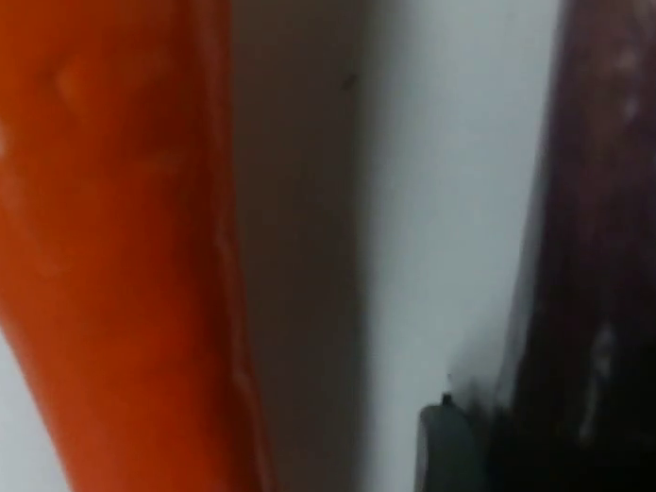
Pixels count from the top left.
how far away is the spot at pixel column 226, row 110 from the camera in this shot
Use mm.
about 94 millimetres
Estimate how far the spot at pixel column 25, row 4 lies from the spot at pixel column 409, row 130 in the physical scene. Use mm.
about 58 millimetres
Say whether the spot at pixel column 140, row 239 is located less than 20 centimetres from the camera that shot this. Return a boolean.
true
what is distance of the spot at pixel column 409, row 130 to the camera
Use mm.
about 117 millimetres
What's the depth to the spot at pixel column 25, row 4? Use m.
about 0.073 metres
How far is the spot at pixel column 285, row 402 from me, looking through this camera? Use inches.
about 5.2 inches
